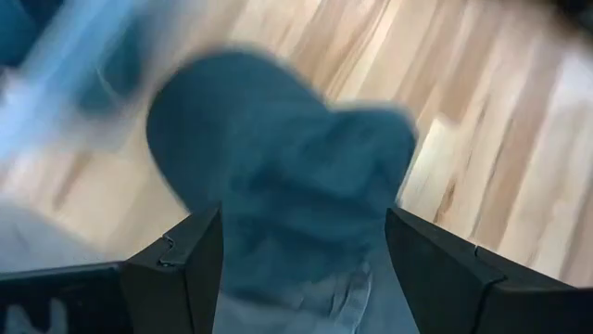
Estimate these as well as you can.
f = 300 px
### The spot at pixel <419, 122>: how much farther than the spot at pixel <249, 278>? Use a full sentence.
Behind the spot at pixel <249, 278>, at a greater camera distance, sits the spot at pixel <419, 122>, by 8.2 cm.

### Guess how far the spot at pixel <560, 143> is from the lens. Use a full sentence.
The depth at the spot at pixel <560, 143> is 37.3 cm.

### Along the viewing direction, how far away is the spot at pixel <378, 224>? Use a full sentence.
The camera sees the spot at pixel <378, 224> at a depth of 23.4 cm.

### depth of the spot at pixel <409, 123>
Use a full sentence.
The spot at pixel <409, 123> appears at a camera distance of 24.6 cm.

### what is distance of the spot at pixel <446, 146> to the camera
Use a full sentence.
The range from the camera to the spot at pixel <446, 146> is 33.5 cm.

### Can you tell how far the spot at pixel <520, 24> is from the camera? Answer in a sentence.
The distance from the camera to the spot at pixel <520, 24> comes out to 37.3 cm.

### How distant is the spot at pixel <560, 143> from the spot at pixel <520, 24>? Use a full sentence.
The actual distance between the spot at pixel <520, 24> and the spot at pixel <560, 143> is close to 15.7 cm.

